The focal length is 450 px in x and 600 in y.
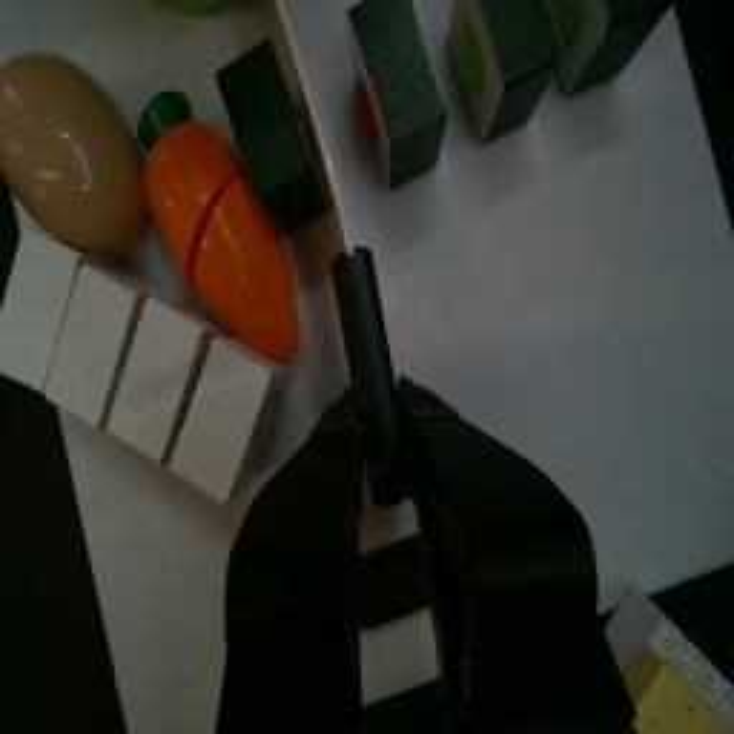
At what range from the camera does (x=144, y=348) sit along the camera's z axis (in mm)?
157

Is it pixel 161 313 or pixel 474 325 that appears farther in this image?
pixel 474 325

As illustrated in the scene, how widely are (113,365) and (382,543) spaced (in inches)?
4.57

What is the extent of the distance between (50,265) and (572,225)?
0.204 meters

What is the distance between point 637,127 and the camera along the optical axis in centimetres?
18.9

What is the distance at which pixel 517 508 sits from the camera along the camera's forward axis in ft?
0.261

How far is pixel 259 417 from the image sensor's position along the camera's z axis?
0.159 meters

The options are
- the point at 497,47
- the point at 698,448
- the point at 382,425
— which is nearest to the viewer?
the point at 382,425

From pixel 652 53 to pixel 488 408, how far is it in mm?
133

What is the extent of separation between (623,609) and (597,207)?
12.5 cm

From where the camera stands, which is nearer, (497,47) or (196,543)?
(497,47)

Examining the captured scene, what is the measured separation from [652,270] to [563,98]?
2.61 inches

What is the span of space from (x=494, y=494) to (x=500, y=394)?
0.362ft

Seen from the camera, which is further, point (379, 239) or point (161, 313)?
point (379, 239)

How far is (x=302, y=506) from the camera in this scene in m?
0.084

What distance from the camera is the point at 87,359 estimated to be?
15.8 cm

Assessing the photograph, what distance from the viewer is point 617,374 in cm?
18.7

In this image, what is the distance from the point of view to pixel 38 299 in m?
0.160

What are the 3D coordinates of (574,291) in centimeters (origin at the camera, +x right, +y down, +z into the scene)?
(8.8, -2.4, 18.9)

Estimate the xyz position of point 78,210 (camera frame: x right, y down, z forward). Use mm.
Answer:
(-102, -42, 158)

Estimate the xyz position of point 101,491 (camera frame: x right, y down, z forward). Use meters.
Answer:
(-0.118, 0.041, 0.199)

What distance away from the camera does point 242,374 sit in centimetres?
15.5

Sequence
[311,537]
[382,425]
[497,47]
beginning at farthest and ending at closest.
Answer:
[497,47] > [382,425] > [311,537]
